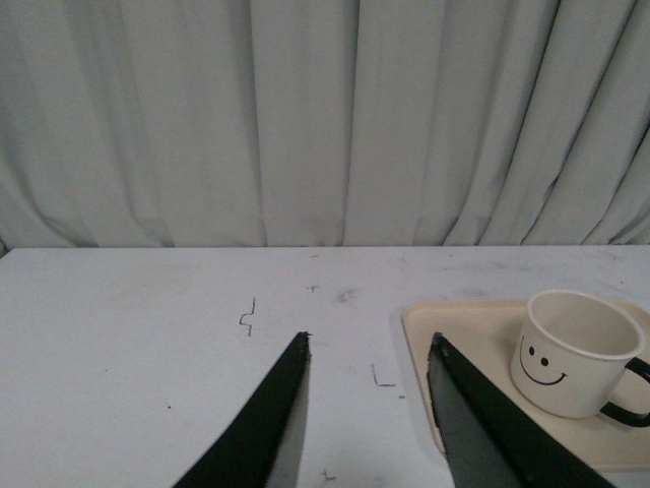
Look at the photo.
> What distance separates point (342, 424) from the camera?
0.366m
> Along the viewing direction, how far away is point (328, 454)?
0.340m
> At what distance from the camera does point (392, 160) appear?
0.536m
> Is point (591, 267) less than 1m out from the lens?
Yes
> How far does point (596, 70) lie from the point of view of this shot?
0.472m
